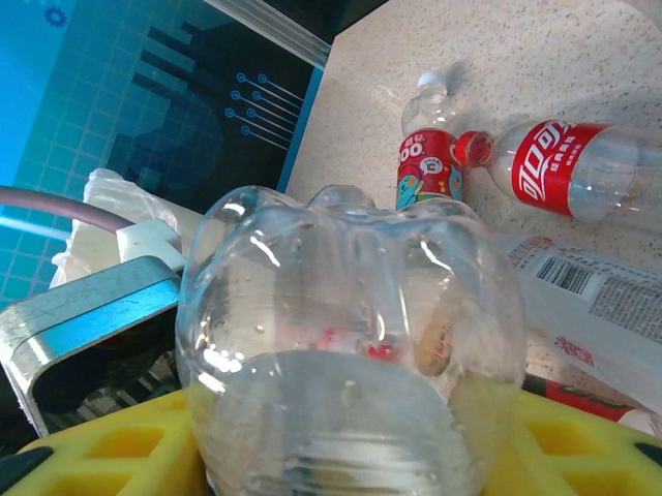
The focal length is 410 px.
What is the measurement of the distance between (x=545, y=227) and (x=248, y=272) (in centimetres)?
30.6

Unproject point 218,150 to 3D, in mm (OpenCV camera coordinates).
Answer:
(-216, -194, 769)

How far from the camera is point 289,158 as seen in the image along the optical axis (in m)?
0.819

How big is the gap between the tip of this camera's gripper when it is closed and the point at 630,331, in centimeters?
17.0

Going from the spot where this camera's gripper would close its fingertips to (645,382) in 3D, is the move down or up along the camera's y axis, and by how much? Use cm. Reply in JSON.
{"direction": "down", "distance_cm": 2.6}

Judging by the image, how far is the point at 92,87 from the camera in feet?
2.151

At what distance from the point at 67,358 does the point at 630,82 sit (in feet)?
1.207

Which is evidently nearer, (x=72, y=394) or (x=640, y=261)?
(x=72, y=394)

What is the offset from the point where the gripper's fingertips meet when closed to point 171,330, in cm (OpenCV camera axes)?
(-4.5, -1.3, 1.7)

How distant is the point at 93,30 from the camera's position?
649 millimetres

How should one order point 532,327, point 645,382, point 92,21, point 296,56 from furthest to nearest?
point 296,56, point 92,21, point 532,327, point 645,382

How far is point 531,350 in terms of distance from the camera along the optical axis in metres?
0.293

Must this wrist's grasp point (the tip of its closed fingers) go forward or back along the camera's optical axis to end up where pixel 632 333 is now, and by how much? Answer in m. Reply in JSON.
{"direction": "forward", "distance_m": 0.096}

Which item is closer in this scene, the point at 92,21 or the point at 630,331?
the point at 630,331

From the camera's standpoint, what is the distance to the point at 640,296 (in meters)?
0.192

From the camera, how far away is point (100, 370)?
0.103 metres

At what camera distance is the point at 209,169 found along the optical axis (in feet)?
2.510

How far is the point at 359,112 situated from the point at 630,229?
0.434 metres

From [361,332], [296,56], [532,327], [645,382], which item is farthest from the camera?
[296,56]

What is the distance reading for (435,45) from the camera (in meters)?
0.499

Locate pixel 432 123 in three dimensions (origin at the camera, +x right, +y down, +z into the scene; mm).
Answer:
(99, -127, 398)

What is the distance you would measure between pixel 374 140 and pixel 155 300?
0.493 metres

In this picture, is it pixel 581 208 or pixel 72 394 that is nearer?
pixel 72 394

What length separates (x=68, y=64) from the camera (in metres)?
0.637

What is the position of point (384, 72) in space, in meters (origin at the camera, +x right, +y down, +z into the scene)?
(0.075, -0.260, 0.585)

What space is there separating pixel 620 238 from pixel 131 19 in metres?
0.769

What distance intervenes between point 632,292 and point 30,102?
2.574ft
